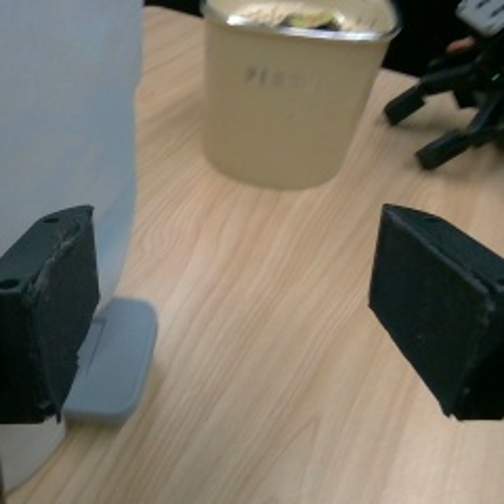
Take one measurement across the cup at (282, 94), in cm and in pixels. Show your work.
Actual size ~ 12.2 cm
Edges: (206, 94), (368, 94)
Size in pixels = 368 - 206 = 162 px
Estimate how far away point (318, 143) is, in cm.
35.6
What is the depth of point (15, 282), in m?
0.078
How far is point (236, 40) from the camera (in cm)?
30.8
